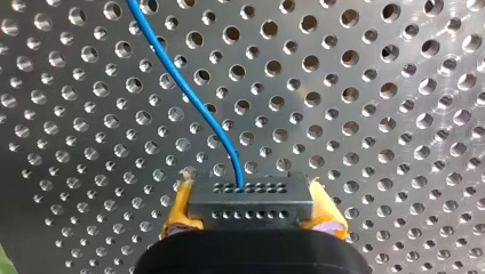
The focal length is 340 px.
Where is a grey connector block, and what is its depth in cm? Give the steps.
Pixel: (267, 206)
Edge pixels: (189, 203), (311, 200)
Apparent size = sqrt((311 - 189)**2 + (203 - 200)**2) = 122 px
Real size ~ 4.0 cm
Depth = focal length * real size / apparent size = 340 * 4.0 / 122 = 11.1 cm
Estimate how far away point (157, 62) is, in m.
0.192
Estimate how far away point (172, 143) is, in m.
0.213
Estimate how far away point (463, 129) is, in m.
0.195
